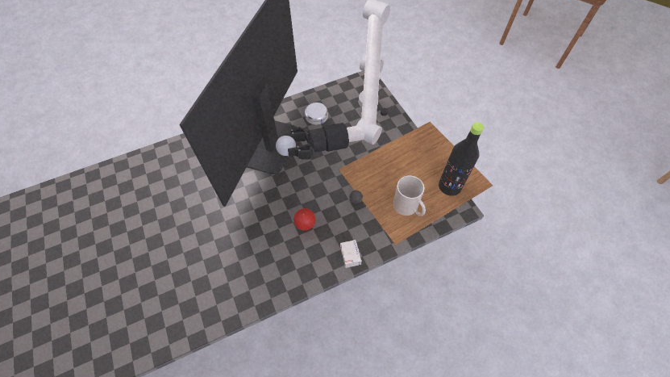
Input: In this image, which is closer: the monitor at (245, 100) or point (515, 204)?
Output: the monitor at (245, 100)
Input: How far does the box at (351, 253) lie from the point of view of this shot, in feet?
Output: approx. 3.7 feet
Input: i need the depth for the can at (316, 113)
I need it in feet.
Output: approx. 4.6 feet
